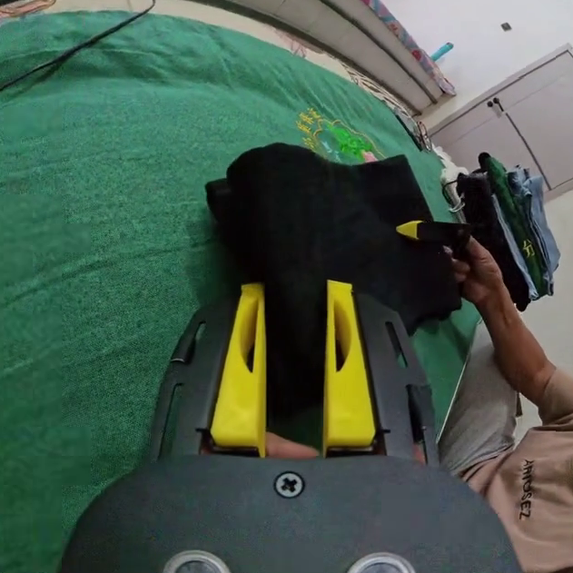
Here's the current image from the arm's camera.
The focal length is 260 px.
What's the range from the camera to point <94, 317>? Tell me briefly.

It's 124 mm away.

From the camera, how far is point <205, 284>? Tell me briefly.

Depth: 171 mm.

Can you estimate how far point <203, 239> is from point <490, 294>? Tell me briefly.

Around 392 mm.

